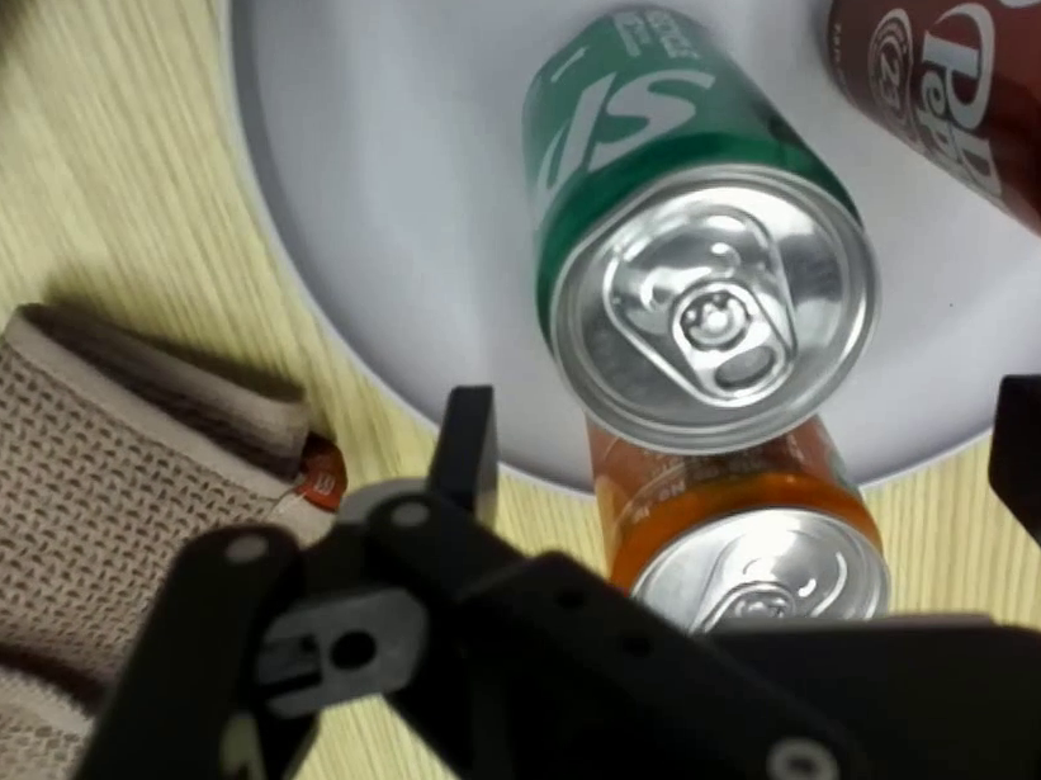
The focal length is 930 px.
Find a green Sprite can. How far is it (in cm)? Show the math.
Position in the image: (706, 274)
Endpoints: (550, 348), (797, 137)
Span in the image = sqrt((797 - 550)^2 + (348 - 137)^2) = 325 px
Actual span ≈ 5.2 cm
Depth = focal length * actual span / span in the image = 930 * 5.2 / 325 = 14.9 cm
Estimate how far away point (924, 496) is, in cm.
31.8
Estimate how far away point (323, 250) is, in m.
0.243
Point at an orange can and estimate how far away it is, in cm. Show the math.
Position in the image: (741, 530)
Endpoints: (604, 531), (867, 509)
Span in the image = sqrt((867 - 604)^2 + (531 - 509)^2) = 264 px
Actual span ≈ 5.4 cm
Depth = focal length * actual span / span in the image = 930 * 5.4 / 264 = 19.0 cm
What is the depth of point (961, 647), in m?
0.090
